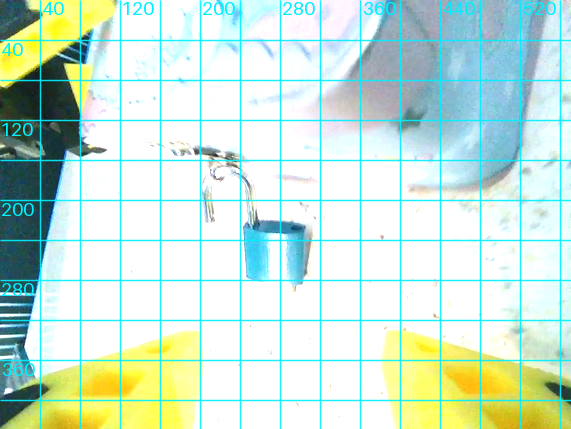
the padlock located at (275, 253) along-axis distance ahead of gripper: 5 cm.
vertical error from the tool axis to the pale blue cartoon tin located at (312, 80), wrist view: Up: 7 cm.
